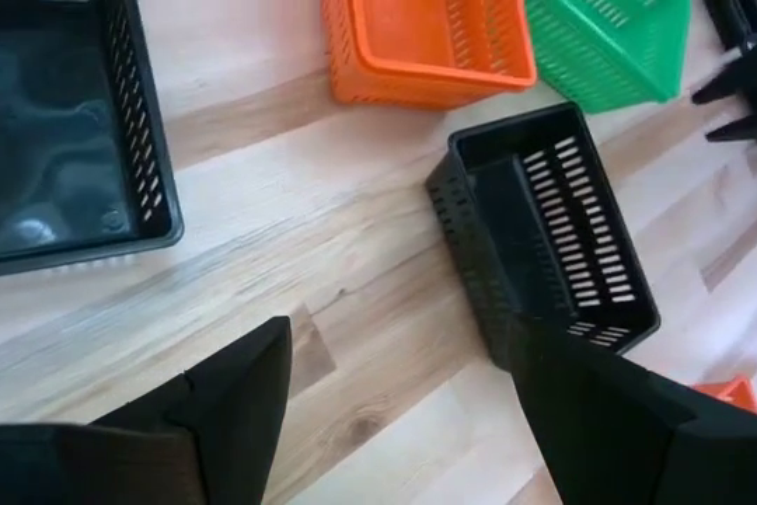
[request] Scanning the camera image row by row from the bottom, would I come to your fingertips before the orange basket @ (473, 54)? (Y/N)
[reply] Y
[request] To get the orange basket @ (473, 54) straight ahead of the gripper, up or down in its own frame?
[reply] up
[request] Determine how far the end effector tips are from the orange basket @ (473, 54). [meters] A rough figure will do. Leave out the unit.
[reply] 0.26
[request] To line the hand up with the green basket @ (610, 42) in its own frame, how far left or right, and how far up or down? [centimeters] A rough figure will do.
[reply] right 16, up 9
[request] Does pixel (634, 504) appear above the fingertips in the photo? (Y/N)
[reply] N
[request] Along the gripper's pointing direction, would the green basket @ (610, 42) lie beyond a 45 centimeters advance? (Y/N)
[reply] N
